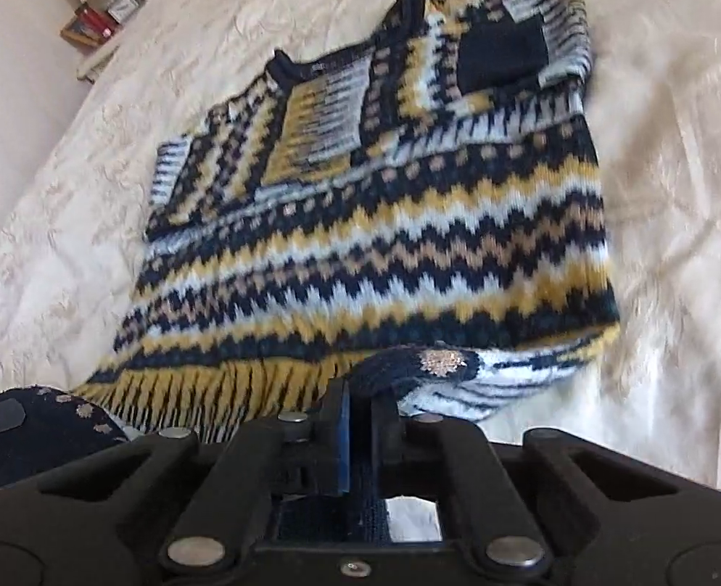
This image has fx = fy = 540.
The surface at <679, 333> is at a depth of 20 centimeters.
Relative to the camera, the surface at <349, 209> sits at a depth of 36 centimeters.
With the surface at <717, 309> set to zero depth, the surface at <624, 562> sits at -15 centimeters.
